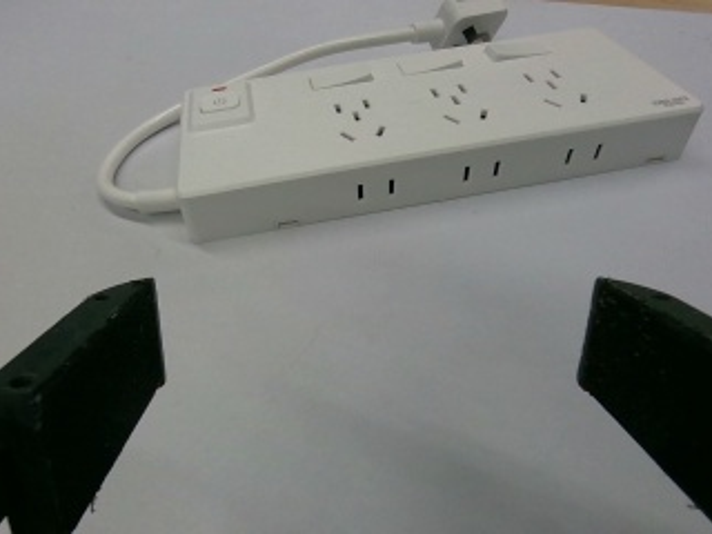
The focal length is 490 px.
### Of right or left, which half of the picture contains the plug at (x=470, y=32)?
right

### Which side of the image has the plug in it, right or left?
right

### If paint floods the photo upward from the bottom, does the white power strip stay clear of it longer than the plug?
no

